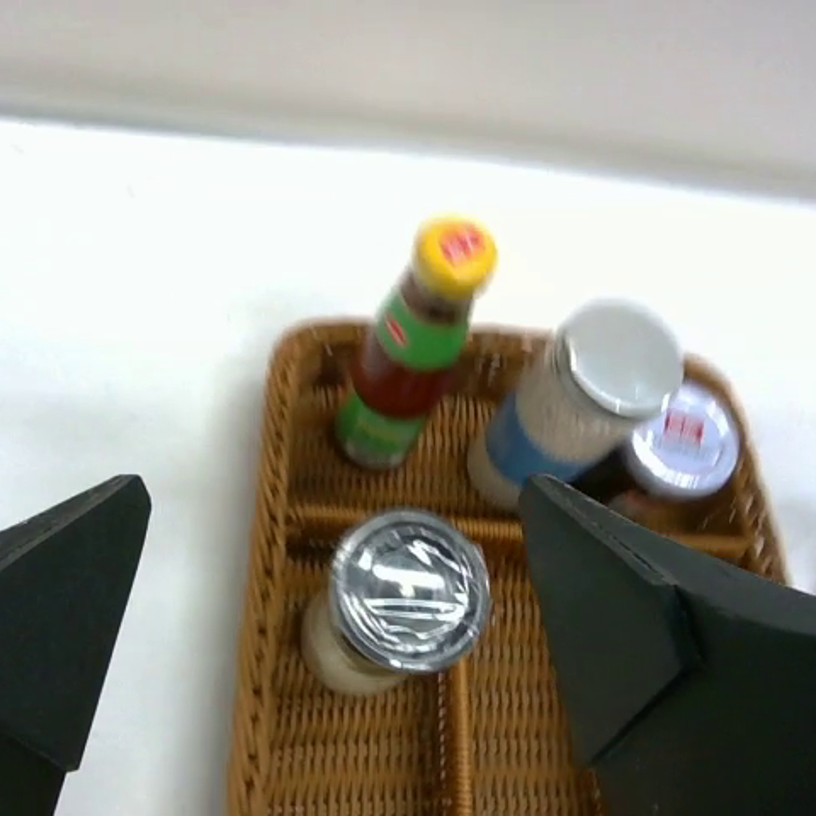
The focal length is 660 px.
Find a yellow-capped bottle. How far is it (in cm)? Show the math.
Position in the image: (403, 366)
Endpoints: (377, 323), (454, 362)
Apparent span = √((454 - 377)² + (362 - 323)²) = 86 px
Real span ≈ 4.0 cm
Depth = focal length × real span / apparent span = 660 × 4.0 / 86 = 30.7 cm
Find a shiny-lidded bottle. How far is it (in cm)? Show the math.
Position in the image: (400, 612)
Endpoints: (330, 576), (472, 647)
Apparent span = √((472 - 330)² + (647 - 576)²) = 159 px
Real span ≈ 5.9 cm
Depth = focal length × real span / apparent span = 660 × 5.9 / 159 = 24.5 cm
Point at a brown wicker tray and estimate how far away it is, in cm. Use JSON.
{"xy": [320, 769], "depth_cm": 33.8}
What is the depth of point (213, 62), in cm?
51.7
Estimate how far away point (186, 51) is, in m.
0.510
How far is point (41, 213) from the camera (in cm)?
48.3
